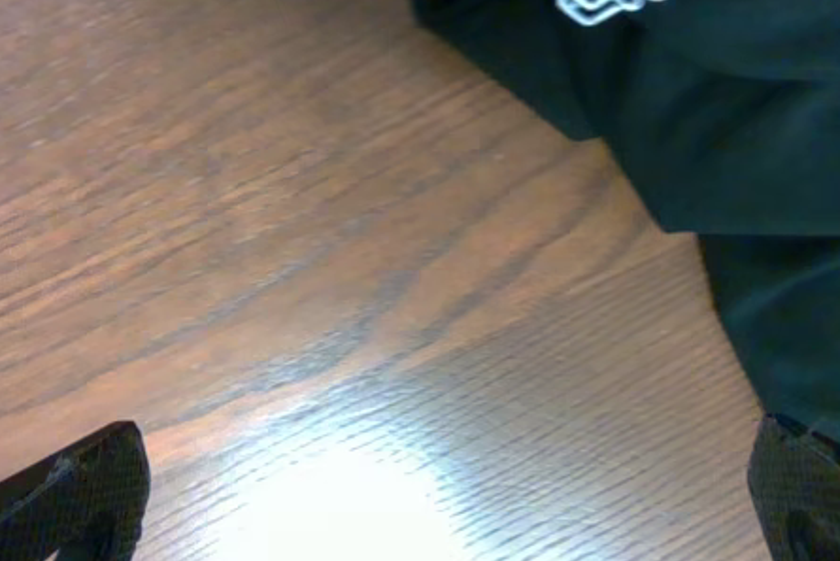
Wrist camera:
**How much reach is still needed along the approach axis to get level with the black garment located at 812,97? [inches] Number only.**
5.4

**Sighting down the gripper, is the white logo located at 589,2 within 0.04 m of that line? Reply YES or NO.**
NO

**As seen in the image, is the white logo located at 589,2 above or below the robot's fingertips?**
above

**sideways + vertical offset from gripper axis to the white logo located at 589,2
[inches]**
1.9 to the right, 2.4 up

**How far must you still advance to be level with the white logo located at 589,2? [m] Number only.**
0.144

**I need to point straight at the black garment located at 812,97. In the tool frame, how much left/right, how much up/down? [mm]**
125 to the right, 31 up

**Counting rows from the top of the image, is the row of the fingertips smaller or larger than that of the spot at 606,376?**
larger

